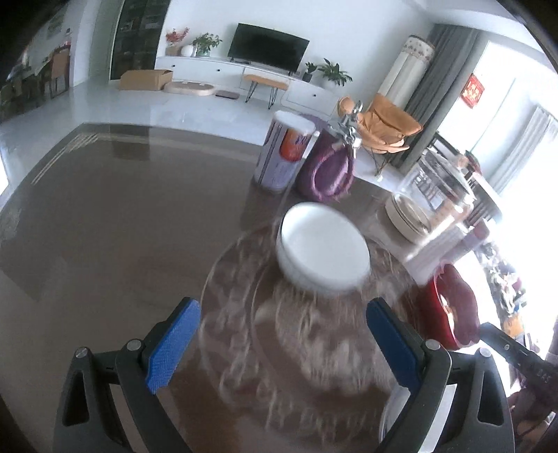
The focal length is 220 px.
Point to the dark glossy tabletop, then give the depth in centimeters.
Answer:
(104, 216), 21.5 centimeters

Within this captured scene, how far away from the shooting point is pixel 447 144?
5.122 ft

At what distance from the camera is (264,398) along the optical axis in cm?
16.6

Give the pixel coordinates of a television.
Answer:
(266, 47)

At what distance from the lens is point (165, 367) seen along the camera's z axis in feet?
0.21

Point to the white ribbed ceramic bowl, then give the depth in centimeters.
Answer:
(322,249), 27.0 centimeters

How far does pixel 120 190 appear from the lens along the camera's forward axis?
248 millimetres

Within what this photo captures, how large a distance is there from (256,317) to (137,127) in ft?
1.53

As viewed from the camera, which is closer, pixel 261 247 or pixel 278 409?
pixel 278 409

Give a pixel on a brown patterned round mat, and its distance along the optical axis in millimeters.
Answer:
(243, 313), 216 millimeters

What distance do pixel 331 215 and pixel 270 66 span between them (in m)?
2.65

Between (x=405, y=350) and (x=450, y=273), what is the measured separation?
384 mm

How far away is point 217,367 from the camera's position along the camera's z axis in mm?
172

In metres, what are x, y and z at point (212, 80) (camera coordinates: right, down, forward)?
(-0.828, -1.888, 1.942)

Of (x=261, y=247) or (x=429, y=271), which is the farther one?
(x=429, y=271)

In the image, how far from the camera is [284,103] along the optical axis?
2.25 meters

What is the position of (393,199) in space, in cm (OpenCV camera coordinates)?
(25.4, -9.0, 43.9)

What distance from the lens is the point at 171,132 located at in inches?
14.69

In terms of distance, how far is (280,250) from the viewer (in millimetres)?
225

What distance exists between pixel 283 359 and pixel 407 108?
9.405 feet

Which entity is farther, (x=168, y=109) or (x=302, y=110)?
(x=302, y=110)
